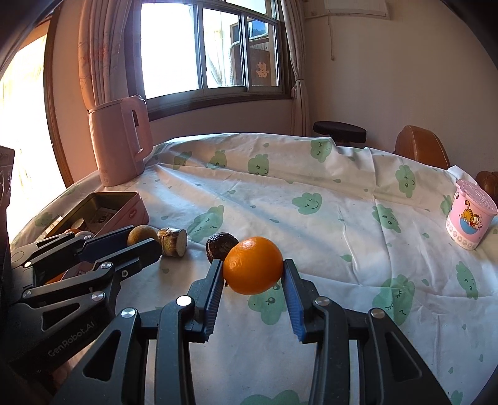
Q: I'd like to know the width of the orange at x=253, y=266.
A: 4 cm
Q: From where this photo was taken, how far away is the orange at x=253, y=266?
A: 11 cm
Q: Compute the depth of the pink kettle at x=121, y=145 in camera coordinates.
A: 36 cm
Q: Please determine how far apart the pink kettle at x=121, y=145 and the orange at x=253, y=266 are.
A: 45 cm
